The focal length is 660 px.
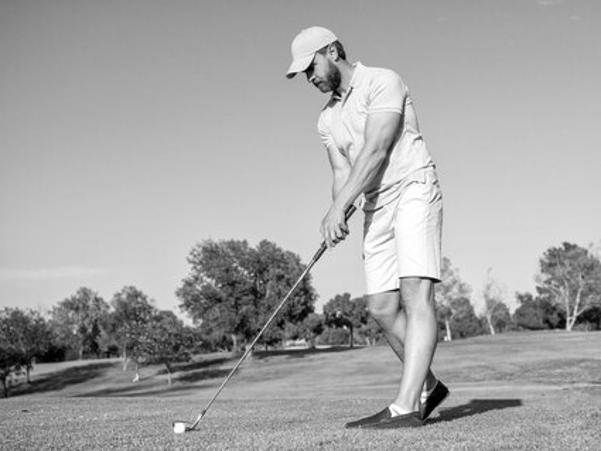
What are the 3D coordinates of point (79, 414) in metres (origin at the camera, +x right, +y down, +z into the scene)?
(-2.43, 2.10, 7.44)

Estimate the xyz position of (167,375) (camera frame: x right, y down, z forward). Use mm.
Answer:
(-13283, 15040, 66901)

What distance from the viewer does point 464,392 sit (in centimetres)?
1325

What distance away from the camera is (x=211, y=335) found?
6680 centimetres

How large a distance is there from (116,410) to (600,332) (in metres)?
77.9

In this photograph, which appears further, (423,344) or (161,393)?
(161,393)

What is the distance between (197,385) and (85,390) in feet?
45.5

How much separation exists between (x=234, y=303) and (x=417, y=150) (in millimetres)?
60569

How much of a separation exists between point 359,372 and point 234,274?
1979 cm

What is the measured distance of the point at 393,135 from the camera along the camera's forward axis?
4785mm

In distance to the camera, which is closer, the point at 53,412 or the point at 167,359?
the point at 53,412

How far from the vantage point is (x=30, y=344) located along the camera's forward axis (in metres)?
63.7

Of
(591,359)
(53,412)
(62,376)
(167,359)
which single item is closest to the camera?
(53,412)

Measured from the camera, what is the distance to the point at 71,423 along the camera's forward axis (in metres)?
5.92

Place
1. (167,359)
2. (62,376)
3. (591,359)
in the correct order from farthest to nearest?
1. (62,376)
2. (167,359)
3. (591,359)

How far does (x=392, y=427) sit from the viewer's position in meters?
4.22

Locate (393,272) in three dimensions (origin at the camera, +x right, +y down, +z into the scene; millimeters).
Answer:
(740, 369, 5158)

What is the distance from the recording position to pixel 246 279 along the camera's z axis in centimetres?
6587

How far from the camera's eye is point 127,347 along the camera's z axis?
6563 cm

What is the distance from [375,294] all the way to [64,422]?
3158mm

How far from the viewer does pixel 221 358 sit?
76.2 meters

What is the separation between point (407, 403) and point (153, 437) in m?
1.67

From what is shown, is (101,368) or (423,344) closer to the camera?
(423,344)
